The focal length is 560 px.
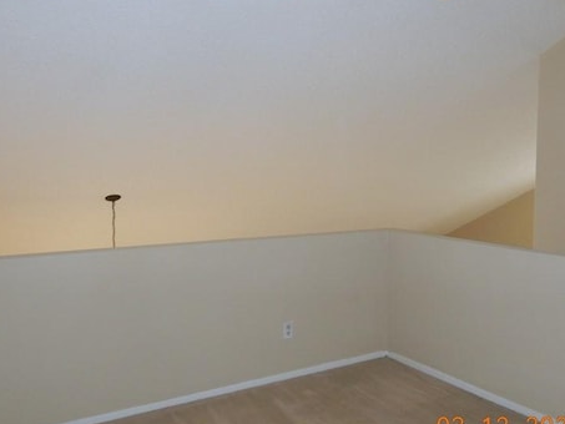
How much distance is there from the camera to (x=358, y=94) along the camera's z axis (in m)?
3.80

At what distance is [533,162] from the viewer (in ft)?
20.0

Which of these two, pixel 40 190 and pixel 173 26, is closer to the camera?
pixel 173 26

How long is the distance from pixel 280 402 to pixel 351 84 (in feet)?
6.61

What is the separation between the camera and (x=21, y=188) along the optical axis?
3.74 m

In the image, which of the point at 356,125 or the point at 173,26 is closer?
the point at 173,26

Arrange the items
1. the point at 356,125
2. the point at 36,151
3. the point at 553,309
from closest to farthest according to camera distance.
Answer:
1. the point at 553,309
2. the point at 36,151
3. the point at 356,125

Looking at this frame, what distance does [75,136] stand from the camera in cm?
336

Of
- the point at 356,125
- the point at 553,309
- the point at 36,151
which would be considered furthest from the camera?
the point at 356,125

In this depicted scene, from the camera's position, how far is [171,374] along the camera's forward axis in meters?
3.14

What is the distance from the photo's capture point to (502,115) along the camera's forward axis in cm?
477

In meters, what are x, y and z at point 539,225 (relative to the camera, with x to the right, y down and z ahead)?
(2.06, 0.10, 4.44)

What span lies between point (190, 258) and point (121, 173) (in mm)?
1052

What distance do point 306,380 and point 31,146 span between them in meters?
2.14

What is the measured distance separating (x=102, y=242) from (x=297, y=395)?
231 cm

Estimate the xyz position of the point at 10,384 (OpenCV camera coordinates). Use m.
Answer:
(-1.28, 0.81, 2.76)

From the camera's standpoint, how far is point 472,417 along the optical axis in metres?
2.96

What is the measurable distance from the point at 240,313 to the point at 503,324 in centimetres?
147

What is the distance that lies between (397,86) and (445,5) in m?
0.70

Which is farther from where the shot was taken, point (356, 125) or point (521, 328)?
point (356, 125)

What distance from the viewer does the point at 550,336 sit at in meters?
2.83

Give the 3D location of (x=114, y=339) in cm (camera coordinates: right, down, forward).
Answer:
(-87, 66, 298)

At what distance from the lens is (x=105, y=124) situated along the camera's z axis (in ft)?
10.9
